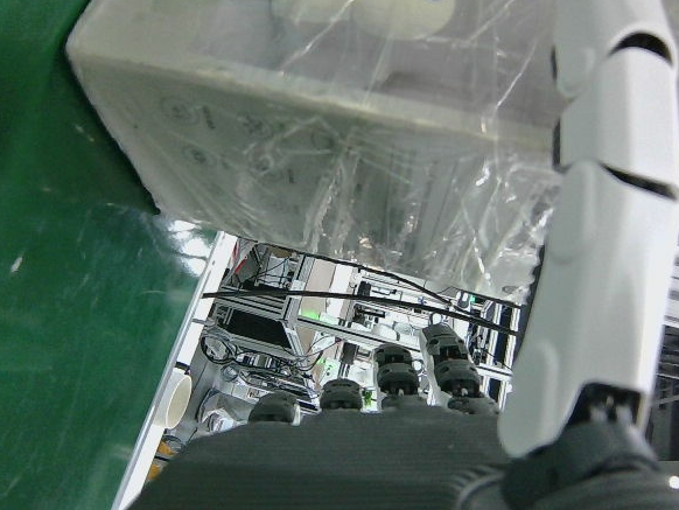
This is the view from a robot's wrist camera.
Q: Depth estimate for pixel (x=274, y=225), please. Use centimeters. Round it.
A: 18
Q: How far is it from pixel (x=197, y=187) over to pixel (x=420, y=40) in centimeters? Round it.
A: 8
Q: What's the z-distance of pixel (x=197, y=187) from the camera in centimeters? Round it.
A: 17
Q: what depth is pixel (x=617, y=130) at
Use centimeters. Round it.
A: 7
